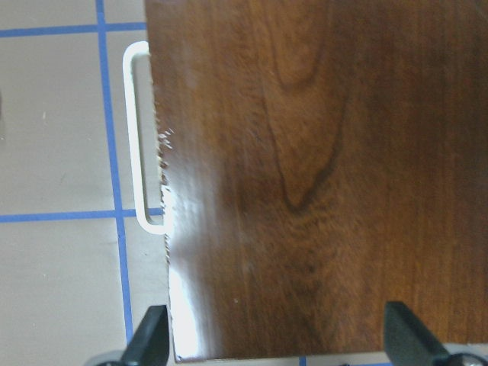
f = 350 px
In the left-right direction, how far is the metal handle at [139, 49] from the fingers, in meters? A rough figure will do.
0.10 meters to the left.
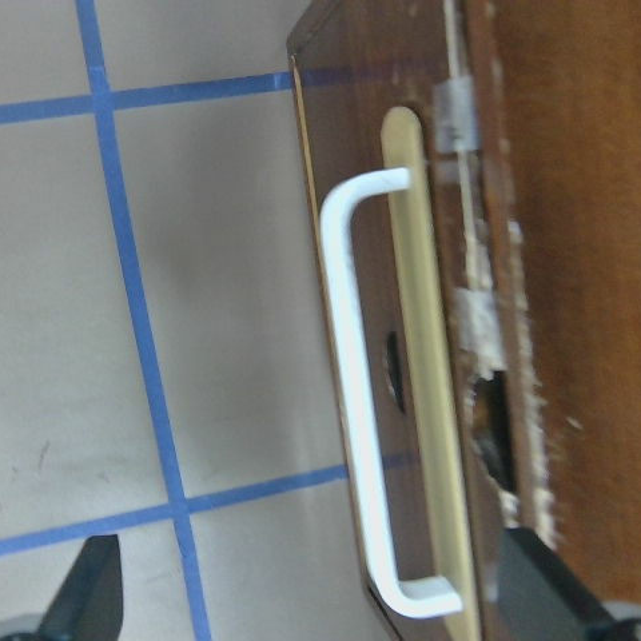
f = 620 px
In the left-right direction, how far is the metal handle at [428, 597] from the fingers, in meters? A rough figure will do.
0.05 meters to the right.
